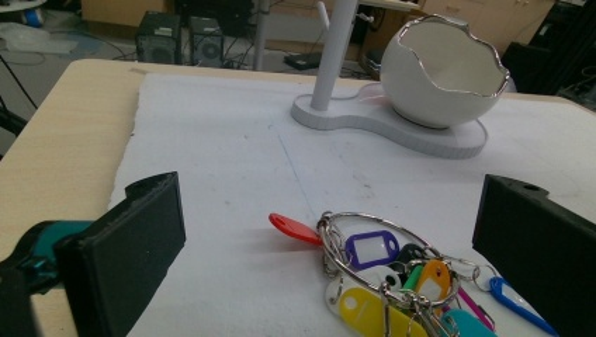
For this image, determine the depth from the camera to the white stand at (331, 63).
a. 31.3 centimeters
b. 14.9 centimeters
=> a.
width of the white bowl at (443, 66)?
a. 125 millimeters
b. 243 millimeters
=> a.
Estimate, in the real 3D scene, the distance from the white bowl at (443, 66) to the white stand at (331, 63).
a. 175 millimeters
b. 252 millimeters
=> a.
